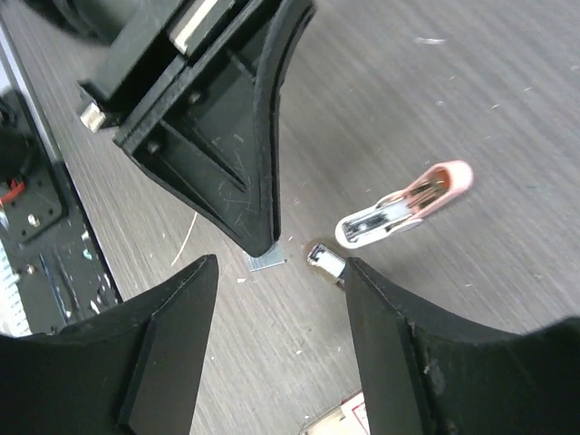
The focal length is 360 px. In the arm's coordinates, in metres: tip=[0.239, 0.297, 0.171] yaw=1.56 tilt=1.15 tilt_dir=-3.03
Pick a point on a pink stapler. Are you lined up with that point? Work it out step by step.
Pink stapler: at (403, 208)
Where the gripper would land, going straight down: (329, 290)
Offset right in the picture ~ 0.062 m
Offset up in the picture ~ 0.059 m
Picture right, in the arm's axes = (cos(yaw), sin(yaw)) = (cos(1.56), sin(1.56)) = (0.011, 1.000)
Picture up, in the arm's axes = (-sin(yaw), cos(yaw)) = (-1.000, 0.011)
Move = offset right * picture right + offset up * picture up = 0.062 * (0.011, 1.000) + 0.059 * (-1.000, 0.011) = (-0.058, 0.063) m
New position = tip + move = (0.239, 0.297) + (-0.058, 0.063) = (0.181, 0.360) m
Distance to move = sqrt((-0.058)**2 + 0.063**2) = 0.086 m
Lined up (within 0.02 m)? 0.086 >= 0.02, so no
